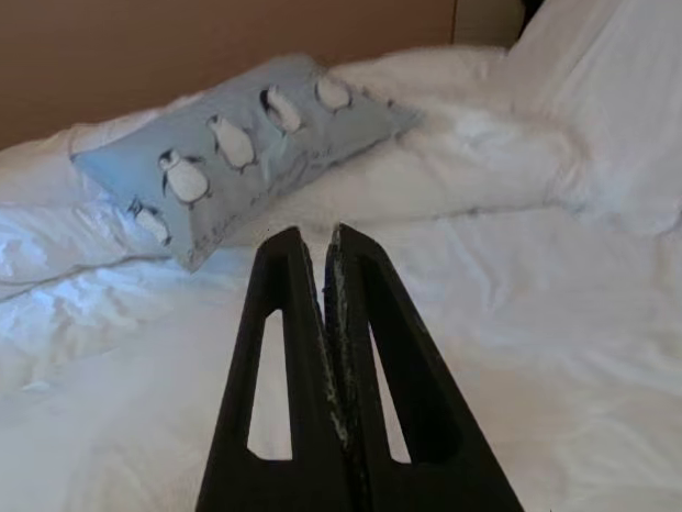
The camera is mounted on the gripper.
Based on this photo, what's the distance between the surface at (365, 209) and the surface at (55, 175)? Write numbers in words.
Sixty-four centimetres
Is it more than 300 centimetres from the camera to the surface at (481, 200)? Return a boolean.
False
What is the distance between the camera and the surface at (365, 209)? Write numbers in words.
One hundred thirty-seven centimetres
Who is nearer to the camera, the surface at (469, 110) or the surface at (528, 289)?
The surface at (528, 289)
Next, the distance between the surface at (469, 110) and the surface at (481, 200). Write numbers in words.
Twenty centimetres
